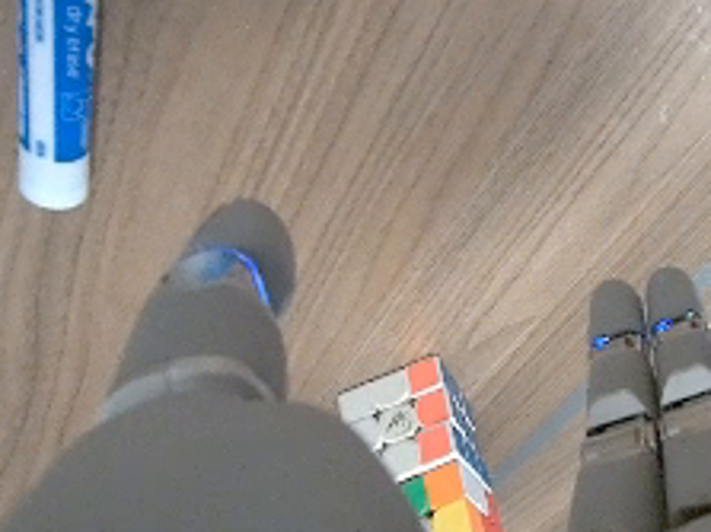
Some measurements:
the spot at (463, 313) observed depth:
0.34 m
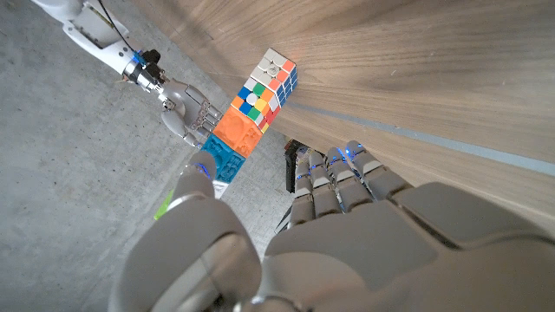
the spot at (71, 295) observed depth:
1.33 m
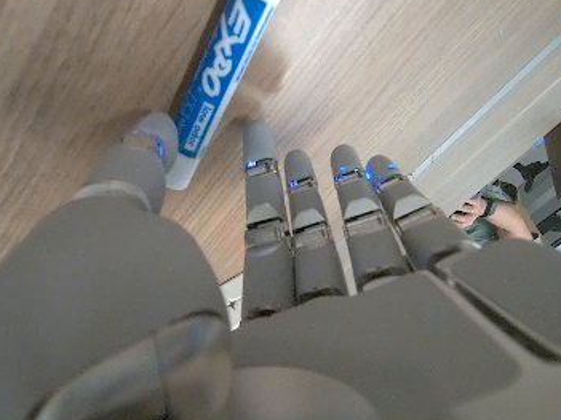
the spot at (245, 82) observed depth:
0.15 m
